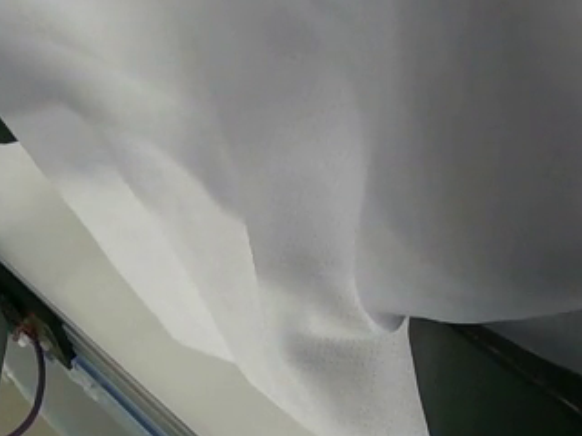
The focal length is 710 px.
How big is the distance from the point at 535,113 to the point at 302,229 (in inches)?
2.31

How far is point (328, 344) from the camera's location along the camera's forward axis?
0.562 ft

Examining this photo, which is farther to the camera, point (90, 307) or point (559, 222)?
point (90, 307)

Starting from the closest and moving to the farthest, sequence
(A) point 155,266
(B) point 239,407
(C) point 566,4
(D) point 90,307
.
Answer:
(C) point 566,4
(A) point 155,266
(B) point 239,407
(D) point 90,307

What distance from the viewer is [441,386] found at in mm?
136

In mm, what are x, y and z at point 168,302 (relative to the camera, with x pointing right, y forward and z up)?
(-44, 249, -30)

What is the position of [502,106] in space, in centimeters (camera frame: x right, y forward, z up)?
(3.1, 11.1, 1.7)

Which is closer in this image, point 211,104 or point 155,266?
point 211,104

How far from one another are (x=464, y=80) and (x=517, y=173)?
1.7cm

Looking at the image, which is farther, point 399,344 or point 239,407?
point 239,407

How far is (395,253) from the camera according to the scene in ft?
0.443

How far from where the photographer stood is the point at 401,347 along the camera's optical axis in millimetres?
162

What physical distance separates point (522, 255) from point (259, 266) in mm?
67

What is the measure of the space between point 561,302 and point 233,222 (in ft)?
0.273

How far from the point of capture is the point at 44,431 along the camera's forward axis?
281.6 centimetres

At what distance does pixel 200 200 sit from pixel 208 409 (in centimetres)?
23.7

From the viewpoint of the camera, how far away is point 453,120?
0.117 m

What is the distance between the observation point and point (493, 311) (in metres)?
0.128

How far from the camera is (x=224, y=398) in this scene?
354 millimetres

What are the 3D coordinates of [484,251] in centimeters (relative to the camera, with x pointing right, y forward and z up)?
(3.3, 12.5, -0.6)

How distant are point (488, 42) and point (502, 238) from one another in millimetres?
33

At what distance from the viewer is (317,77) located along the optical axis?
0.443 ft

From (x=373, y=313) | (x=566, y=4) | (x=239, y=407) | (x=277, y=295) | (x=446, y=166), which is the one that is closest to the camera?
(x=566, y=4)
